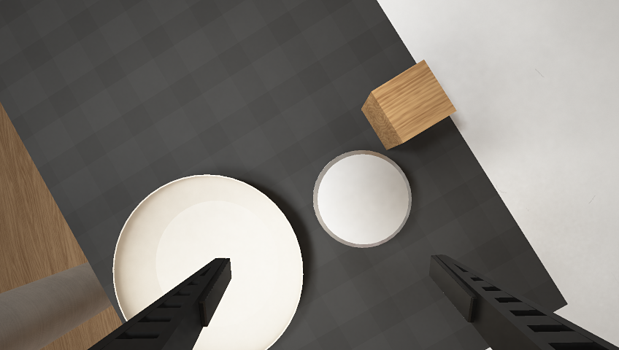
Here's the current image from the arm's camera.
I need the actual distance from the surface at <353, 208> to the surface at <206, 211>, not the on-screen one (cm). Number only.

15

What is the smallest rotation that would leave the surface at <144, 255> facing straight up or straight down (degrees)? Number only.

28

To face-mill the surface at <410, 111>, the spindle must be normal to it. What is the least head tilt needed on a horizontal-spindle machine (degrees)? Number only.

90

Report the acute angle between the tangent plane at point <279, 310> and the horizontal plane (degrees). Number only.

34

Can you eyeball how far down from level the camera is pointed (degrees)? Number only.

87

